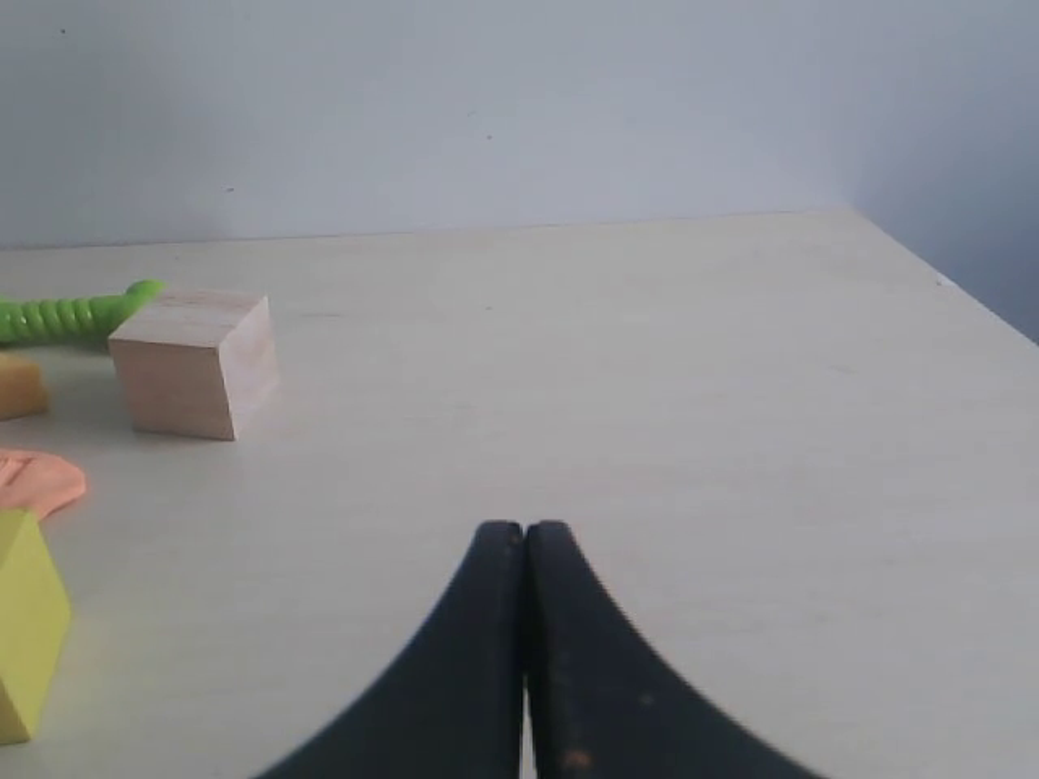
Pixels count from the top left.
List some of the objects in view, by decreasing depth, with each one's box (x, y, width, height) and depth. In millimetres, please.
- green ridged plastic object: [0, 279, 164, 67], 518 mm
- light orange block: [109, 291, 169, 149], 415 mm
- orange plastic object: [0, 450, 86, 69], 395 mm

